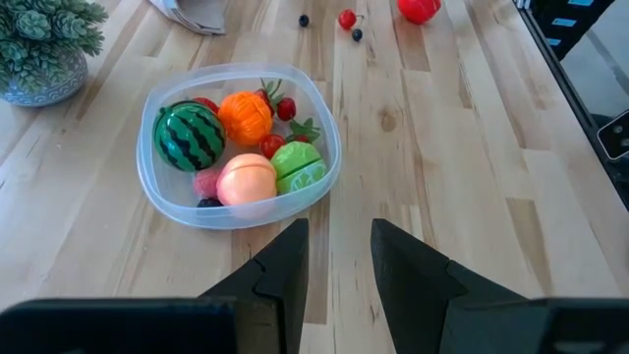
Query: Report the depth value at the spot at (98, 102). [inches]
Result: Along the camera's viewing axis, the spot at (98, 102) is 13.5 inches out.
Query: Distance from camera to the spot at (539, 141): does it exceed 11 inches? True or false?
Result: true
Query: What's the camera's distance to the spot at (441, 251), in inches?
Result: The distance from the camera to the spot at (441, 251) is 11.3 inches.
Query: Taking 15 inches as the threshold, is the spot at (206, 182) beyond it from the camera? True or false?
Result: false
